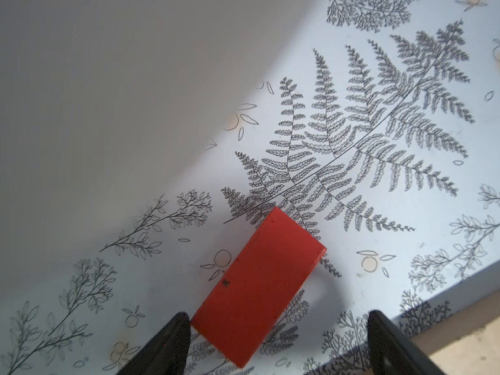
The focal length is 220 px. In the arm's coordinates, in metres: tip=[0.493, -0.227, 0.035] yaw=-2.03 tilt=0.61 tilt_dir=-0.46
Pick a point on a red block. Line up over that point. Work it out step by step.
Red block: at (257, 289)
Spot straight below the gripper: (275, 320)
Offset right in the image: about -0.008 m
Offset up in the image: about 0.012 m
Image right, in the arm's axes = (cos(yaw), sin(yaw)) = (cos(-2.03), sin(-2.03)) = (-0.443, -0.896)
Image up, in the arm's axes = (-sin(yaw), cos(yaw)) = (0.896, -0.443)
Move = offset right * image right + offset up * image up = -0.008 * (-0.443, -0.896) + 0.012 * (0.896, -0.443) = (0.014, 0.002) m
Target = tip + move = (0.493, -0.227) + (0.014, 0.002) = (0.507, -0.225) m
Length of the move = sqrt(0.014^2 + 0.002^2) = 0.014 m
Lined up already (within 0.02 m)? 0.014 < 0.02, so yes
